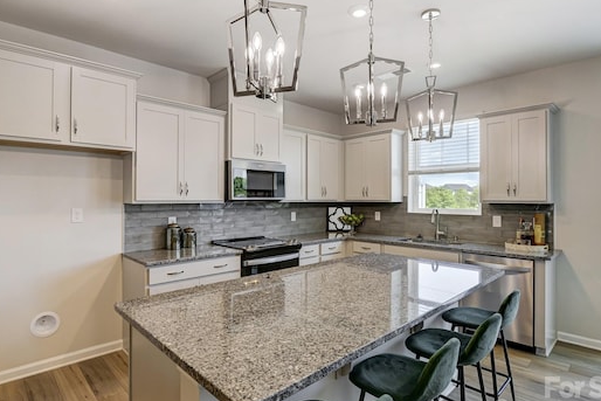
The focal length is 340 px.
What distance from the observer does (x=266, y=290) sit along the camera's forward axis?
1.81 meters

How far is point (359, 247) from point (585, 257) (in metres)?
2.24

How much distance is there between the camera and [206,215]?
372cm

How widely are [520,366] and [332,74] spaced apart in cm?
325

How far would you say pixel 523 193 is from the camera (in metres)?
3.43

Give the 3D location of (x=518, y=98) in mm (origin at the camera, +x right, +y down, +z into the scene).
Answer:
(2338, -1095, 3718)

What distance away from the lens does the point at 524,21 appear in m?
2.58

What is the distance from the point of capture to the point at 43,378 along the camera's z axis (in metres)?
2.66

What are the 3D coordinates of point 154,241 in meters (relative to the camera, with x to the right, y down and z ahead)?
(-1.45, 0.41, 3.35)

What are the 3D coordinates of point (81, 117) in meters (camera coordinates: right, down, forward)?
(-1.73, -0.65, 2.62)

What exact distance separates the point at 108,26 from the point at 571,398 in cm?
442

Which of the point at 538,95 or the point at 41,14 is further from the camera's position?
the point at 538,95

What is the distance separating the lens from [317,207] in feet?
16.7

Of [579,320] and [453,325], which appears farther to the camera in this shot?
[579,320]

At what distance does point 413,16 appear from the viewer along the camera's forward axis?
8.19 ft

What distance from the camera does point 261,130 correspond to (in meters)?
3.82

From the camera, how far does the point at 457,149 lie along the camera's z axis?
4.20 m

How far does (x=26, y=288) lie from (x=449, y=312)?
126 inches

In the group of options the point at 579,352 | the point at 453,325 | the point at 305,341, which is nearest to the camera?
the point at 305,341

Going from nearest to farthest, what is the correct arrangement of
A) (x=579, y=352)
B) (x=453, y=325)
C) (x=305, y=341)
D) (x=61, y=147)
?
(x=305, y=341) < (x=453, y=325) < (x=61, y=147) < (x=579, y=352)

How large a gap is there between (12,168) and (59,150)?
0.35 metres

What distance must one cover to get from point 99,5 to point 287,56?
154 cm

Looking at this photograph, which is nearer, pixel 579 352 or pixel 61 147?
pixel 61 147
